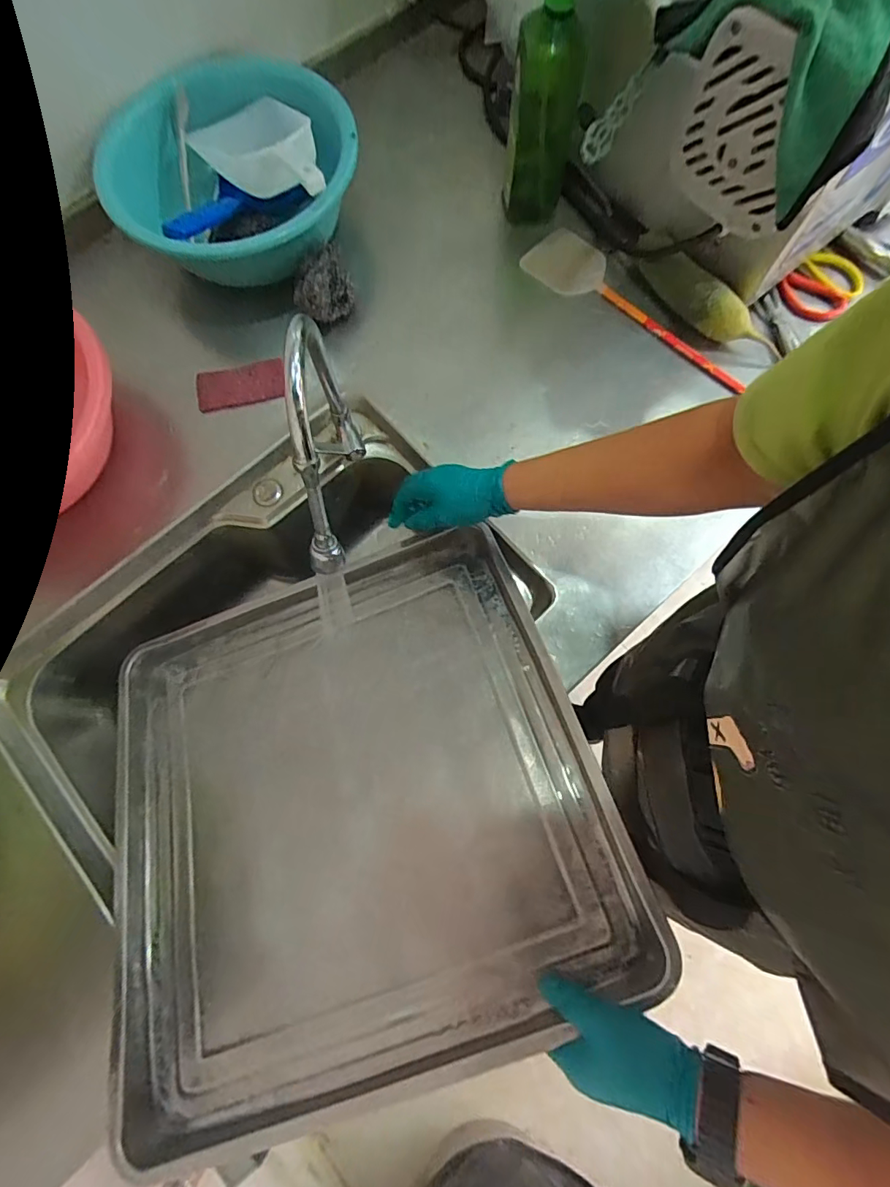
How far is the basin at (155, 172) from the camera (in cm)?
68.6
